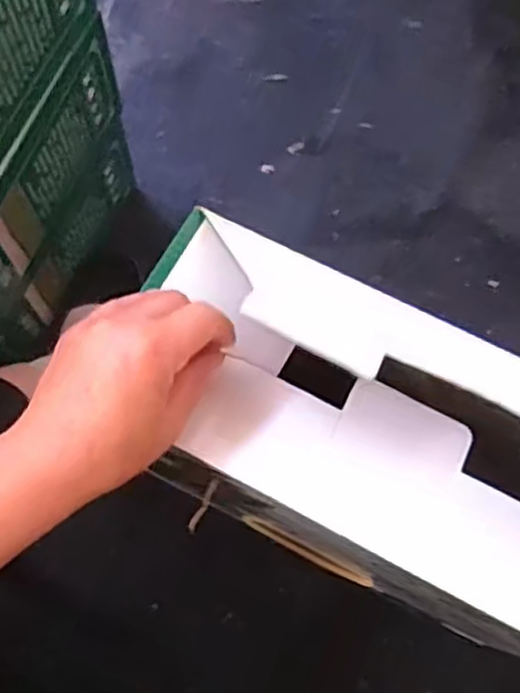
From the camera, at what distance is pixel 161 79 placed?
0.883m

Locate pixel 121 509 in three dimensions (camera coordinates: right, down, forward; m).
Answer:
(-0.139, 0.163, 0.704)

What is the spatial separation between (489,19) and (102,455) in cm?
76.1

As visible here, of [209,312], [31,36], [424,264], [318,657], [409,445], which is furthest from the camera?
[424,264]

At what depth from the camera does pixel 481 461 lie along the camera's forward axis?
1.385ft

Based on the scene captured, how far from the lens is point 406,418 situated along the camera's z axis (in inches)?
16.79

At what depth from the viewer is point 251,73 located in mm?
896

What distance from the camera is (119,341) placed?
0.336 m

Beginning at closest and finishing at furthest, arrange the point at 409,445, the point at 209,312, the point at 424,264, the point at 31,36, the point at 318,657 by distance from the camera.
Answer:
the point at 209,312
the point at 409,445
the point at 31,36
the point at 318,657
the point at 424,264

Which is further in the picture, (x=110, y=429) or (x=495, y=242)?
(x=495, y=242)

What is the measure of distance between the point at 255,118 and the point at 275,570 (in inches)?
20.52

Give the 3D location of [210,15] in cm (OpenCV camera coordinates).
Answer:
(-6.3, -40.4, 91.3)

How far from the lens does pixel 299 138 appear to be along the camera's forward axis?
0.865 m

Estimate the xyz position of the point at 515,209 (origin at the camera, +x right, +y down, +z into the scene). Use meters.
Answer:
(0.274, -0.146, 0.819)

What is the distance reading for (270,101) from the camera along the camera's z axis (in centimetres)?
88.7

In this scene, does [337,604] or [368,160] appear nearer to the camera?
[337,604]

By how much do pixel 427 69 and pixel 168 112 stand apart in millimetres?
301

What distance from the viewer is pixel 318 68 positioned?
35.05 inches

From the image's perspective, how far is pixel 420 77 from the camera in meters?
0.864

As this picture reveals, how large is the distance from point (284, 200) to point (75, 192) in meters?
0.256

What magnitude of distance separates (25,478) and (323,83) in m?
0.699

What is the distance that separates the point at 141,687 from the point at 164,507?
0.175m

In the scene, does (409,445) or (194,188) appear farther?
(194,188)
